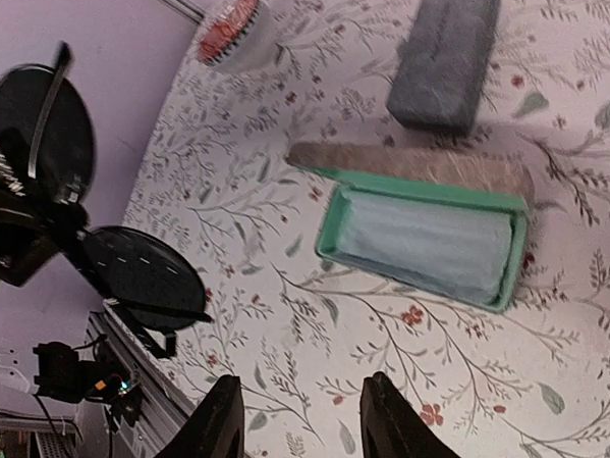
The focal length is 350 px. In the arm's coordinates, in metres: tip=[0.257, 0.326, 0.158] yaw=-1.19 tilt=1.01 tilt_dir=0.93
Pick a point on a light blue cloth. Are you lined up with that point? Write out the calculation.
Light blue cloth: pixel (450, 251)
Where the gripper would land if it went straight down: (453, 350)
Error right in the image ≈ 0.006 m
Error up in the image ≈ 0.069 m
Image right, in the arm's axes = (cos(yaw), sin(yaw)) = (cos(-1.19), sin(-1.19)) = (0.372, -0.928)
Image up, in the arm's axes = (-sin(yaw), cos(yaw)) = (0.928, 0.372)
Move = error right × image right + error up × image up = 0.006 × (0.372, -0.928) + 0.069 × (0.928, 0.372) = (0.066, 0.020) m
New position = tip + move = (0.257, 0.326) + (0.066, 0.020) = (0.323, 0.346) m
Distance to move = √(0.066² + 0.020²) = 0.069 m
Lined up (within 0.02 m)? 0.069 ≥ 0.02, so no
